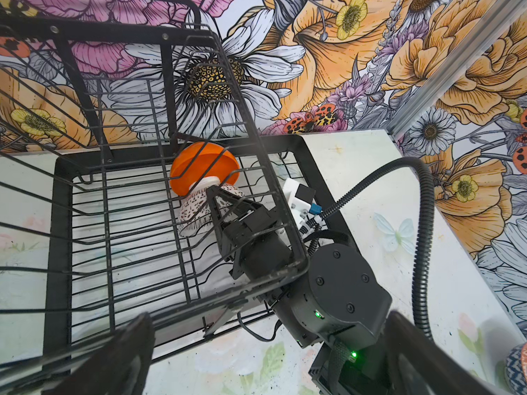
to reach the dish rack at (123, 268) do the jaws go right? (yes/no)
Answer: No.
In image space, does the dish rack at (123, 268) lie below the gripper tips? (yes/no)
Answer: No.
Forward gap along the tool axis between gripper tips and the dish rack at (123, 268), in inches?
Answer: 8.1 inches.
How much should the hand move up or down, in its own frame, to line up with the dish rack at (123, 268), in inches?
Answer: The up/down move of the end effector in its own frame that lines it up with the dish rack at (123, 268) is 6.3 inches down.
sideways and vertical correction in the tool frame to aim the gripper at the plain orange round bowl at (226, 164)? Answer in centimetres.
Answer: Move the gripper 6.6 centimetres to the left and 4.5 centimetres down.
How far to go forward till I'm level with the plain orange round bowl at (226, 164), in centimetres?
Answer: About 30.0 centimetres along the axis.
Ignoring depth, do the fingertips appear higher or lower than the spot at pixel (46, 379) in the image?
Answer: The fingertips are higher in the image.
